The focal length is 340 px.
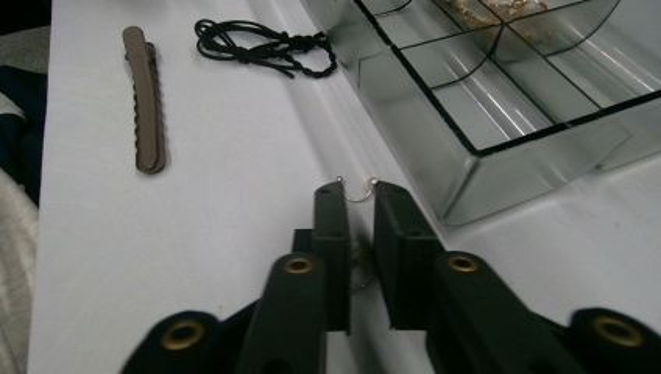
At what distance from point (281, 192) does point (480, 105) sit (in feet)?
0.29

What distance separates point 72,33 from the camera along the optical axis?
0.18 meters

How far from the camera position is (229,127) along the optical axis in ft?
0.46

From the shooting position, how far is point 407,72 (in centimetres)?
8.7

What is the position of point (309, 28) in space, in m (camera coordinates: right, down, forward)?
(-0.011, -0.081, 0.174)

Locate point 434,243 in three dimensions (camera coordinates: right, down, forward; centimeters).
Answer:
(2.1, 1.2, 6.9)

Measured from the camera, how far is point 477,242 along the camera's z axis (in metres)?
0.11

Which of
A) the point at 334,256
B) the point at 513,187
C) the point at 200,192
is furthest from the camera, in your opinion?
the point at 200,192

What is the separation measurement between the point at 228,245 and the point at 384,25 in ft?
0.43

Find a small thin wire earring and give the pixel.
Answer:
[357, 192]

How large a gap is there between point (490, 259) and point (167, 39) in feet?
0.59

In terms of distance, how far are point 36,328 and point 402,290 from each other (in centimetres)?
10.9

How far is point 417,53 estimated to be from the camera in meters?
0.12

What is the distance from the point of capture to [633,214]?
11.5 centimetres

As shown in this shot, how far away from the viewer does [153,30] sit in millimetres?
177

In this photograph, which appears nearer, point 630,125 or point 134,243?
point 630,125

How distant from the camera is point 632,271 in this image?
0.342 feet

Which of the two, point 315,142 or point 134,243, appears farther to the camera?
point 315,142
